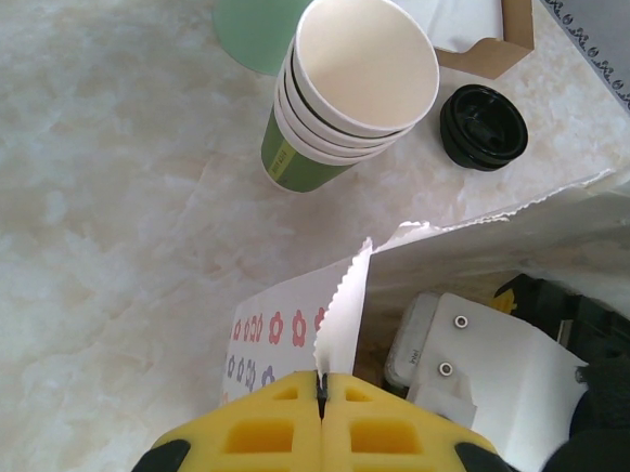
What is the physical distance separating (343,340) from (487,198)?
391 millimetres

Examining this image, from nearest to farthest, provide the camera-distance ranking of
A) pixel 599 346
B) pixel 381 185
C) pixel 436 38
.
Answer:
pixel 599 346 → pixel 381 185 → pixel 436 38

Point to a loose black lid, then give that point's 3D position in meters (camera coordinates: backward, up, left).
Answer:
(480, 127), at (-0.434, 0.111, -0.170)

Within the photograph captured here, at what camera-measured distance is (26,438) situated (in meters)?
0.278

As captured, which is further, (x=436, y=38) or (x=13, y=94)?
(x=436, y=38)

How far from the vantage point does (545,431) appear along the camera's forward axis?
0.515 feet

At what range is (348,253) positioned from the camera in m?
0.380

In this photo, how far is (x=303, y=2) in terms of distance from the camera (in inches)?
12.18

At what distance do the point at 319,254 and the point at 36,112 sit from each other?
24.7 centimetres

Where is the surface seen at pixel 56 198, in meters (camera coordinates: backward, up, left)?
(-0.316, 0.028, 0.191)

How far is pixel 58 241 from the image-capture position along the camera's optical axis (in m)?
0.309

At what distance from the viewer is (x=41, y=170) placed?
317 millimetres

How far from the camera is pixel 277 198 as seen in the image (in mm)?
370

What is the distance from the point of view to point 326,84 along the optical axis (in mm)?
309

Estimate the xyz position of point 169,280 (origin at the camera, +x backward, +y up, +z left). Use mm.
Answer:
(-328, -35, 111)

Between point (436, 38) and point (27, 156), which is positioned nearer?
point (27, 156)

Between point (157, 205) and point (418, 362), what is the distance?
24.8cm

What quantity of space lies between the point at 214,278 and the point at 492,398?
235 millimetres
